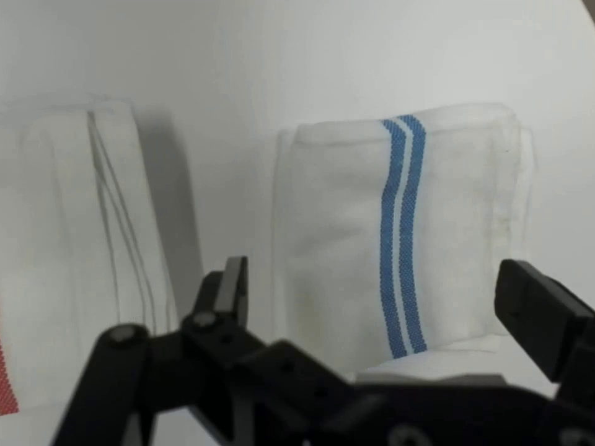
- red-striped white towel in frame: yes
